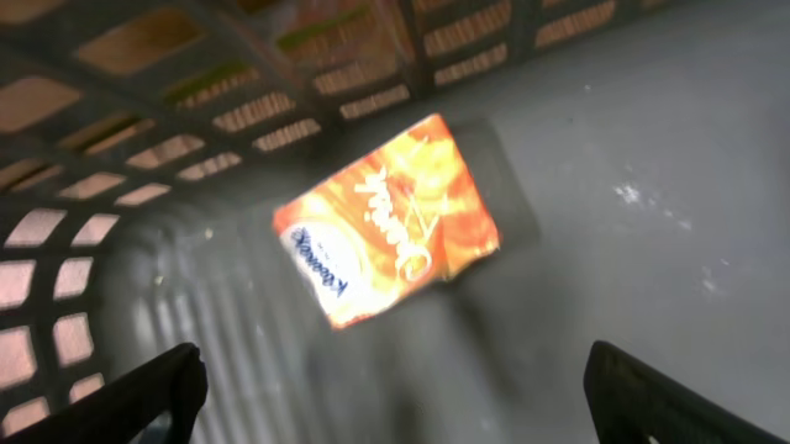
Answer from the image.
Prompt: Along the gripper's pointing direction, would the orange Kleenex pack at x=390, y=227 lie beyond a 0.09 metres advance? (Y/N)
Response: N

